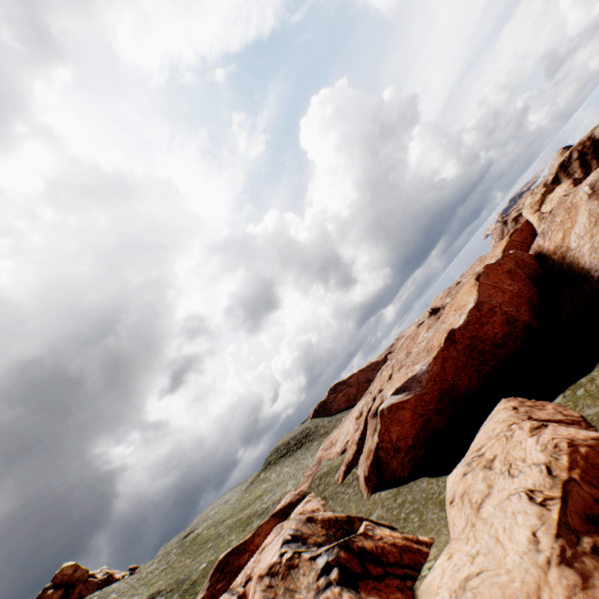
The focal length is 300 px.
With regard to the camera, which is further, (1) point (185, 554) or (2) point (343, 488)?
(1) point (185, 554)

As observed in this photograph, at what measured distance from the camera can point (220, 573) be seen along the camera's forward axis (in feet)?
99.0

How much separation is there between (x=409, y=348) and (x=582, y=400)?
37737mm

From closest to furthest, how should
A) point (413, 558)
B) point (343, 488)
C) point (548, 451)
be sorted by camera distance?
point (548, 451), point (413, 558), point (343, 488)

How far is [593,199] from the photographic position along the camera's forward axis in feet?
113

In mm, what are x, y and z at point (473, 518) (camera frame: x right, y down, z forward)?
(8211, 10335, 14164)

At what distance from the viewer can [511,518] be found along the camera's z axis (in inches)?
479

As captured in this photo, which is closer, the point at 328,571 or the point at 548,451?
the point at 548,451

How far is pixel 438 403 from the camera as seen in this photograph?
29969 millimetres

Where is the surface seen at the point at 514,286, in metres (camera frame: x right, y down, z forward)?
(25.71, -1.51, 35.84)

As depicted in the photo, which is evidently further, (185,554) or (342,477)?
(185,554)

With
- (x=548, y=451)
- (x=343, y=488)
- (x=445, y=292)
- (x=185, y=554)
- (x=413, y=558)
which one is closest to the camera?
(x=548, y=451)

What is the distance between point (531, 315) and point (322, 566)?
34.4 metres

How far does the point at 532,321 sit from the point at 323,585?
34.2m

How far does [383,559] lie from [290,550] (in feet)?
16.4

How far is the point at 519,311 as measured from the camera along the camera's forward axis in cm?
3403

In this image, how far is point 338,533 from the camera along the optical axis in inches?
738

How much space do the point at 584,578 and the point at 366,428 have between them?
30.0m

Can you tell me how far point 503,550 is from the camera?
11633mm

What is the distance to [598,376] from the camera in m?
21.0

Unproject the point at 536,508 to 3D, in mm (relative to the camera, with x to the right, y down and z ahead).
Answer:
(9172, 8087, 11578)

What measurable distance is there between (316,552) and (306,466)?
36929mm

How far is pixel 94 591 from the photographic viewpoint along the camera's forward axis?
5056cm
